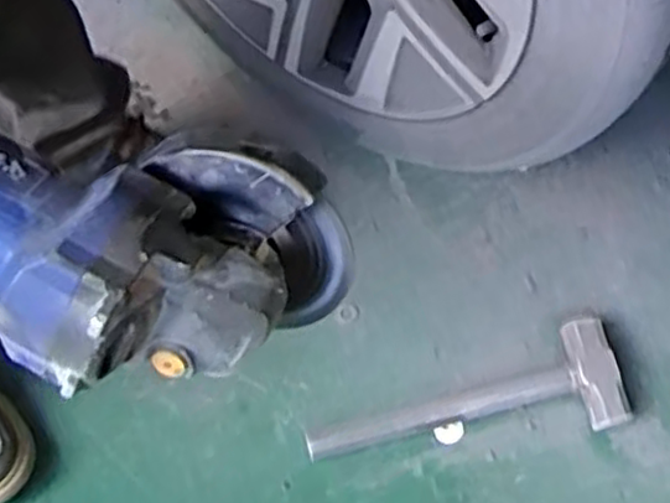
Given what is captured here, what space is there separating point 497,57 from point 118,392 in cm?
48.0

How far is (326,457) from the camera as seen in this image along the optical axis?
2.690 ft

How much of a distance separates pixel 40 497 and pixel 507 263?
1.735 feet

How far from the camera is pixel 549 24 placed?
627 mm

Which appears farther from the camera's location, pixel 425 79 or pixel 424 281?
pixel 424 281

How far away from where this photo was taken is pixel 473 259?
36.79 inches

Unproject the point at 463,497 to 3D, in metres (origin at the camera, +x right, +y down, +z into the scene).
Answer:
(0.124, 0.236, 0.820)

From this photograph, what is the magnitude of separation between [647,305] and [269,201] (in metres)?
0.68

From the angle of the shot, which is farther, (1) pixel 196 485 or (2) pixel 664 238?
(2) pixel 664 238

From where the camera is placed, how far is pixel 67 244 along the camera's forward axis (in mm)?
292

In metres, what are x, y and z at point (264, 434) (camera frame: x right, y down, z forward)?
(-0.070, 0.180, 0.845)

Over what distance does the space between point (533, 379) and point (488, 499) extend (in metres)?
0.13

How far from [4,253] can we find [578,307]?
27.98 inches

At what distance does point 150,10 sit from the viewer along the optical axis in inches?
41.94

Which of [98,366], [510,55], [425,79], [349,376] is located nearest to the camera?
[98,366]

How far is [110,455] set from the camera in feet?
2.72

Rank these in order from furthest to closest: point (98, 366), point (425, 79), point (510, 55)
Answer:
point (425, 79) → point (510, 55) → point (98, 366)

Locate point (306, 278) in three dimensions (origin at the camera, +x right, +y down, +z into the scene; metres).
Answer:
(-0.012, 0.011, 0.368)

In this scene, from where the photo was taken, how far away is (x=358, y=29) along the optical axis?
836 millimetres

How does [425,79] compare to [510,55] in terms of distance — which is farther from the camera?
[425,79]

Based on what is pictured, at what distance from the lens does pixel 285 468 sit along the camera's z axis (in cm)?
83.1

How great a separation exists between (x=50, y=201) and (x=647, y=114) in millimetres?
849

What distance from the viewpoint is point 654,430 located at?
85.4 cm
